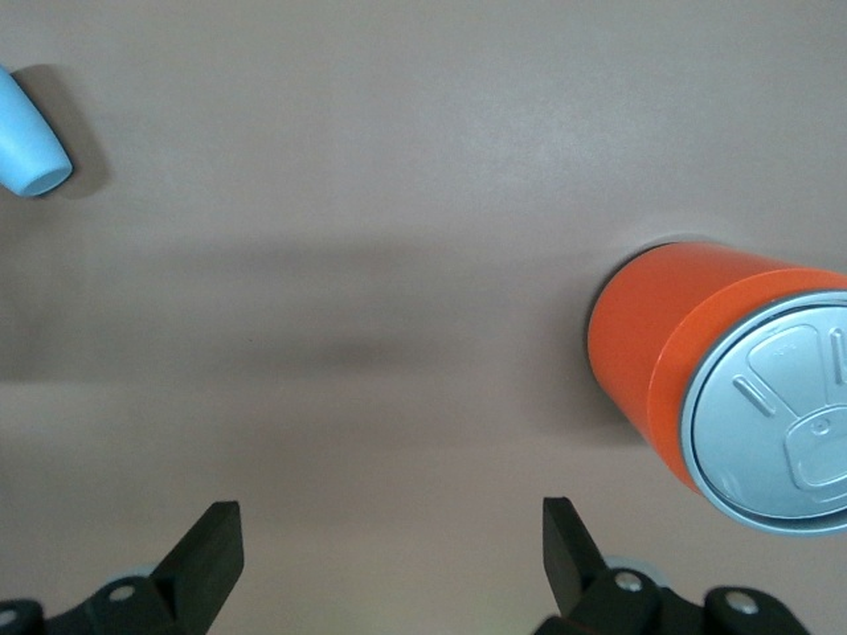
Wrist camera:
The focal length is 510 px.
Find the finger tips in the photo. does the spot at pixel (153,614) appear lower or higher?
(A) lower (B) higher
(A)
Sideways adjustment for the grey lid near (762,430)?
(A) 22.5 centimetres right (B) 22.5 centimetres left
(A)
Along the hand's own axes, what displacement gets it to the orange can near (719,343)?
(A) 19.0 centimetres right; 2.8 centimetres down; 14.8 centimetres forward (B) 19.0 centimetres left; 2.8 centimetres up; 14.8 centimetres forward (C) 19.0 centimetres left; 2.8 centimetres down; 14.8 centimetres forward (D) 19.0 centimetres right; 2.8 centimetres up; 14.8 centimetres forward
(D)
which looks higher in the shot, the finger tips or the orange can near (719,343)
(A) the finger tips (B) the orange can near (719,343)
(B)
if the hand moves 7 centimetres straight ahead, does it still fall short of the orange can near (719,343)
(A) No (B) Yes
(B)
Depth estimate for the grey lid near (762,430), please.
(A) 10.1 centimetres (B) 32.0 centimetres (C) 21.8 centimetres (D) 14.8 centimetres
(B)
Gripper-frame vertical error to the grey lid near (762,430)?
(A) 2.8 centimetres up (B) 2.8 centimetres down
(B)
